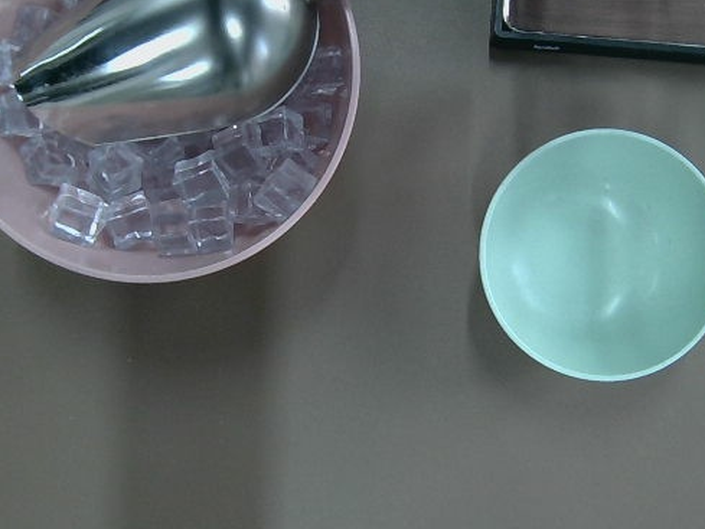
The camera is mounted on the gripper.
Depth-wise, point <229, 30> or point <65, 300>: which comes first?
point <229, 30>
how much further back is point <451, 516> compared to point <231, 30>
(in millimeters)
100
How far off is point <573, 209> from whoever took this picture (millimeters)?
400
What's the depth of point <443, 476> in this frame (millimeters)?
402
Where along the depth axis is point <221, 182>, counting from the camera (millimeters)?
355
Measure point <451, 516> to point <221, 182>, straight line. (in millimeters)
240
